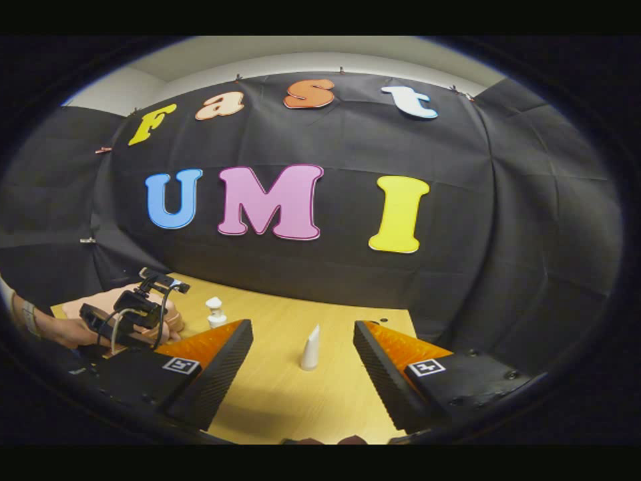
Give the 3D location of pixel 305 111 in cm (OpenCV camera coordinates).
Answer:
(-4.0, -56.3, 60.2)

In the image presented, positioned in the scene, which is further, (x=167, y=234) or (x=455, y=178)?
(x=167, y=234)

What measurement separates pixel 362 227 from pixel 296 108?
1.898 ft

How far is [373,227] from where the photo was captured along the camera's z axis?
650 millimetres

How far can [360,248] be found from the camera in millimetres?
672

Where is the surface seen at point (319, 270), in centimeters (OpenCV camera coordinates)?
(-0.3, 12.2, 71.7)

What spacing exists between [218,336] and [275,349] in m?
0.44

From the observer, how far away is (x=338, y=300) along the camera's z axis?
73.2 cm

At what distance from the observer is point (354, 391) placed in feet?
0.98

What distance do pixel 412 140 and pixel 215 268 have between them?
995 mm

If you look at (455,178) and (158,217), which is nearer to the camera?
(455,178)

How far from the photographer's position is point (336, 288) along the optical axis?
2.370 ft

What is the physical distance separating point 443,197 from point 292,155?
0.55 metres

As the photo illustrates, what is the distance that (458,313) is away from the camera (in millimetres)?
619

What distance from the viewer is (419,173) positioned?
23.03 inches

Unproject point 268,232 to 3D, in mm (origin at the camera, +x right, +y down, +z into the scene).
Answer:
(-185, -36, 714)

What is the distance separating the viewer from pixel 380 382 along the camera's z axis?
0.249 feet

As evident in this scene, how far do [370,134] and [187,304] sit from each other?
0.98m

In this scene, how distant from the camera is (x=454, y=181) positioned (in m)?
0.56

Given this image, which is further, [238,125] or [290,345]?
[238,125]

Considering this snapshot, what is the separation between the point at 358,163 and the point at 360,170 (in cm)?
2.8
